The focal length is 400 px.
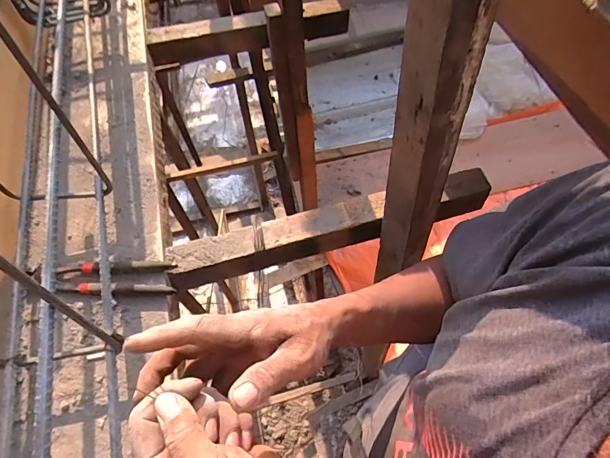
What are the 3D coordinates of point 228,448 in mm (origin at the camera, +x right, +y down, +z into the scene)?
(-50, 142, 262)

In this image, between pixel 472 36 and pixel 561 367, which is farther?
pixel 472 36

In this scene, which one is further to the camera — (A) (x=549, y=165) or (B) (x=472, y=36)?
(A) (x=549, y=165)

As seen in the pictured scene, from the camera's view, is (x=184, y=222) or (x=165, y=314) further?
(x=184, y=222)

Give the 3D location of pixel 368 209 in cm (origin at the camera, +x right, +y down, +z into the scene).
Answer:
(10.1, -3.0, 63.7)

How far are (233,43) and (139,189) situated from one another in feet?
1.486

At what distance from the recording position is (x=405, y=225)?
1.738 feet

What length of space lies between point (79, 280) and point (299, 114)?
27.07 inches

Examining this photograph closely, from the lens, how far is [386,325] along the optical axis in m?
0.399

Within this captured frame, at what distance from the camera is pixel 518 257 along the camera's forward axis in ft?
0.969

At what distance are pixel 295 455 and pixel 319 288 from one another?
1.342 meters

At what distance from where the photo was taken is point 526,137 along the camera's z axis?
1.869 m

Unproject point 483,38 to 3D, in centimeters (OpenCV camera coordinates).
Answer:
(14.0, -15.0, 31.7)

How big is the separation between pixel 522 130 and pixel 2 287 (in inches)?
79.81

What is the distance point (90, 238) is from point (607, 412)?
0.643m

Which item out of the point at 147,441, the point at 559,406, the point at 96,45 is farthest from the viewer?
the point at 96,45

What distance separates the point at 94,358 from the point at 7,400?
9.5 cm

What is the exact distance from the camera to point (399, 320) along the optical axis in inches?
15.98

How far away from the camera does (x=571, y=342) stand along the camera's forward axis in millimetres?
223

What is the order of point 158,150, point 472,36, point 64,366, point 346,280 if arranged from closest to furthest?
1. point 472,36
2. point 64,366
3. point 158,150
4. point 346,280

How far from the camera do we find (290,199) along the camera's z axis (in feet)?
9.229

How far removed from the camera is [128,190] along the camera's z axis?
0.662m

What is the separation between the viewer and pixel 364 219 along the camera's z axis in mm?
631
